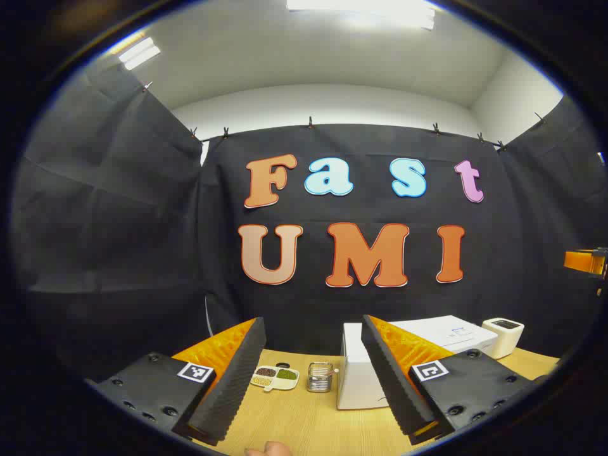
Query: Which object has the greater depth, the spot at (395, 109) or the metal cup at (320, 377)?
Result: The spot at (395, 109)
Query: Please tell me the depth of the sectioned dish at (275, 378) as seen from the camera. Report lengths in inches.
Result: 20.1 inches
Query: how far is it the sectioned dish at (275, 378) to the spot at (173, 327)
Report lengths in inches.
Result: 18.9 inches
Query: Quick sanity check: the spot at (167, 128) more than 70 inches out from the camera? Answer yes or no.
Result: No
Query: How far does the camera sit from the spot at (295, 335)? Report lengths in inches.
Result: 32.3 inches
